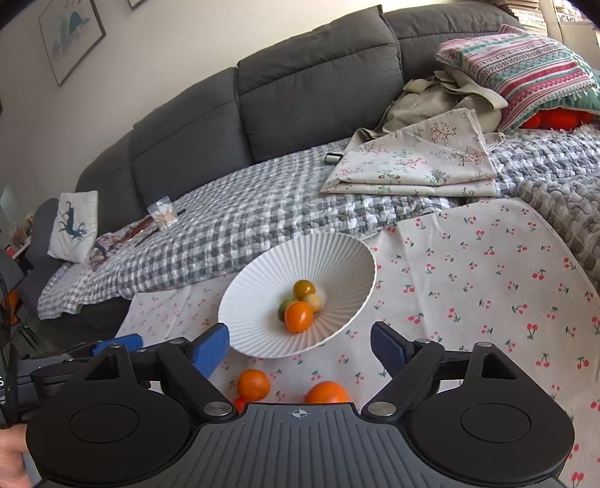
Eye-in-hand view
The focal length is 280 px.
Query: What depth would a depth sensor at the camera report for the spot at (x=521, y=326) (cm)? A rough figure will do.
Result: Around 21 centimetres.
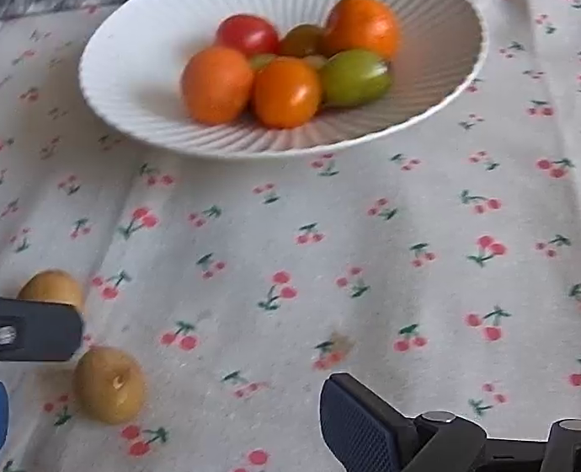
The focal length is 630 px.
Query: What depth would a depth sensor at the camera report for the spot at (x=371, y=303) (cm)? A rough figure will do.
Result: Around 24 centimetres.
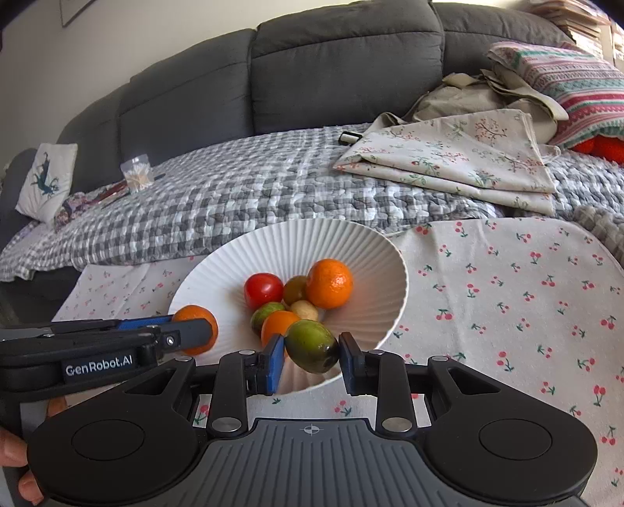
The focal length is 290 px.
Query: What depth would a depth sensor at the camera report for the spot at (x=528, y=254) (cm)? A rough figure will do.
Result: Around 25 centimetres.
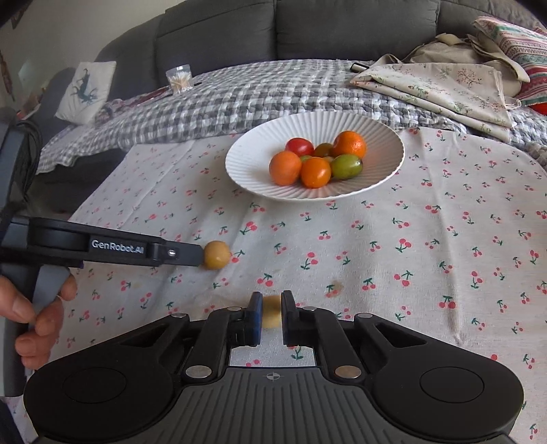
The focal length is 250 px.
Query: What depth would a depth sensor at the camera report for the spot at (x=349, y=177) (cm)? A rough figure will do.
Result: Around 26 centimetres.
